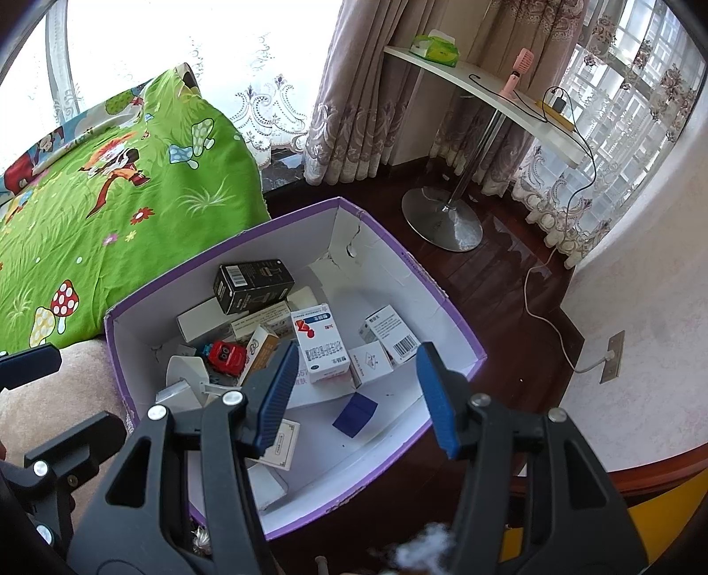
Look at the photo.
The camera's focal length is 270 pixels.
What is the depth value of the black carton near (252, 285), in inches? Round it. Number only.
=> 10
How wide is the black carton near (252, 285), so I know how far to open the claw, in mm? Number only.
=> 57
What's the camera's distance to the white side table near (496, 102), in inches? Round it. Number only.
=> 20
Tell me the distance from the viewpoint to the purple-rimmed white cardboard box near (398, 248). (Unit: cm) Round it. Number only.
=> 29
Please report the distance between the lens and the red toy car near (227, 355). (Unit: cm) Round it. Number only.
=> 26
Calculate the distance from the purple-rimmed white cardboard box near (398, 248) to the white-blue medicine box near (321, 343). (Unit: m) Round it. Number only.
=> 0.13
